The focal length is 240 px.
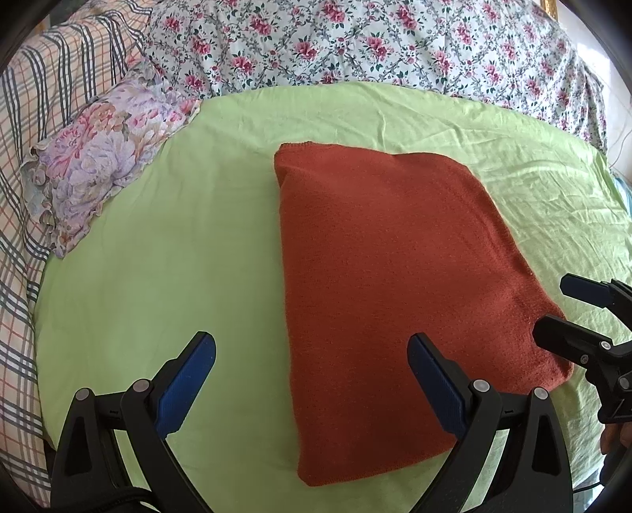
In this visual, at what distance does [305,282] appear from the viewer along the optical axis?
0.530 ft

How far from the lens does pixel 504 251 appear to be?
0.174 m

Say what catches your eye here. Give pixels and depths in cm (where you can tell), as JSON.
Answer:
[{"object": "wrinkled green sheet", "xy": [190, 221], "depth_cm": 27.4}, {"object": "folded rust-red cloth", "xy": [386, 284], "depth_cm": 15.9}, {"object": "plaid blanket", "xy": [23, 165]}, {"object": "flowered pillow", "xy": [95, 154]}, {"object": "floral quilt", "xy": [355, 43]}]

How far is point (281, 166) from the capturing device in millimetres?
240

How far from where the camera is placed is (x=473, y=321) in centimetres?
14.3

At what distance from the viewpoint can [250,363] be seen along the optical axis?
174 mm

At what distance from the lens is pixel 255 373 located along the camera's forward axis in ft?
0.554

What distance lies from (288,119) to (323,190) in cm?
24.7

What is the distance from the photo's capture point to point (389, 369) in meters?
0.130

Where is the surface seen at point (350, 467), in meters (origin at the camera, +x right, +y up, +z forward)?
(0.023, -0.119, 0.105)

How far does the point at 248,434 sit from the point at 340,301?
0.118 m

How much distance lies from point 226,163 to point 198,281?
0.655 ft

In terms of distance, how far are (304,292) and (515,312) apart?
17.0 cm

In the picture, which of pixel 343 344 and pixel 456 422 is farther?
pixel 343 344

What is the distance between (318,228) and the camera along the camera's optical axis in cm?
18.6

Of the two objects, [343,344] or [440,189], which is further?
[440,189]

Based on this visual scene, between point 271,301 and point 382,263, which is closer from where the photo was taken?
point 382,263

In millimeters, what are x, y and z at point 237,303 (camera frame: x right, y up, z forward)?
(-65, -33, 206)
